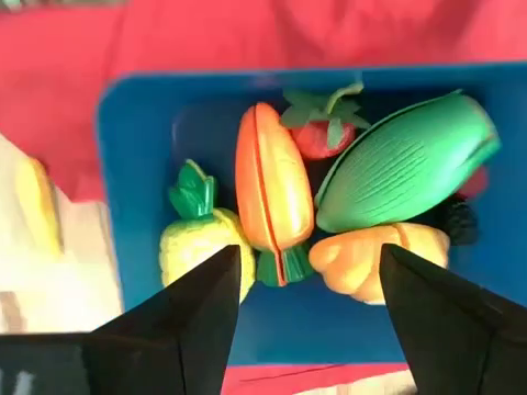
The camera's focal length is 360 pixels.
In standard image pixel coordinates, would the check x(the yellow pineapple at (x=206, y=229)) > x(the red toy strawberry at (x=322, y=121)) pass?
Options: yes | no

no

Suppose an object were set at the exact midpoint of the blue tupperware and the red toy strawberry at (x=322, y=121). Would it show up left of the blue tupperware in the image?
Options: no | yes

no

